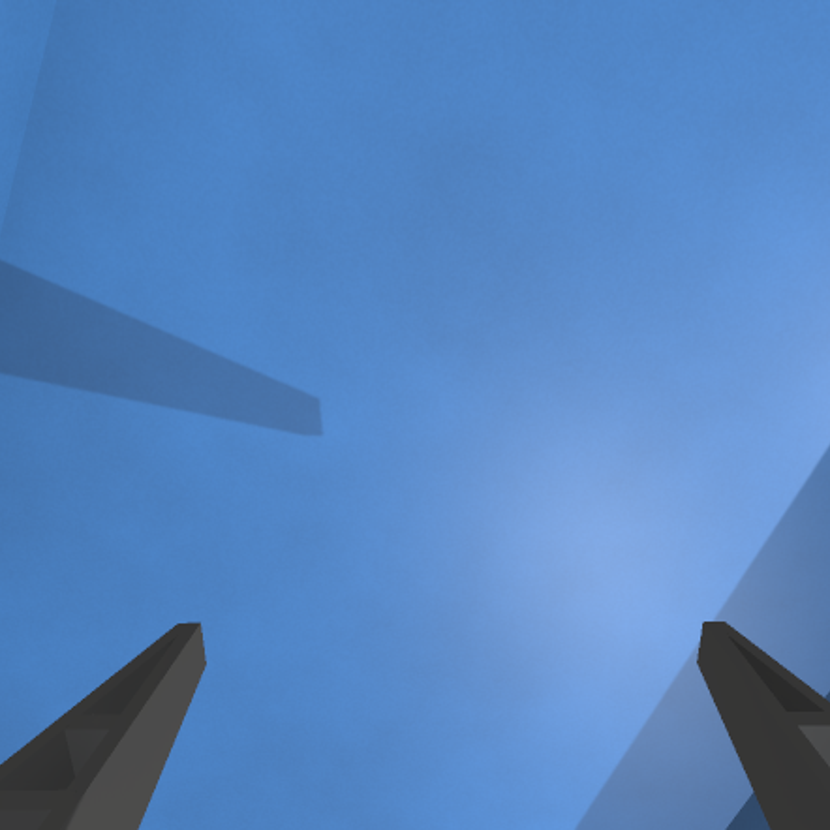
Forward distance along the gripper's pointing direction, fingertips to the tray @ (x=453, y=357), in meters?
0.04 meters

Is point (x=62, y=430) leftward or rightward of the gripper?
left

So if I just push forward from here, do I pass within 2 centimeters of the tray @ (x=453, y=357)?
no

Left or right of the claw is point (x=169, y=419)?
left

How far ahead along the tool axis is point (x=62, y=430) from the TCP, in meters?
0.05 meters

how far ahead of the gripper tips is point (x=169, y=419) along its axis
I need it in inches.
2 inches

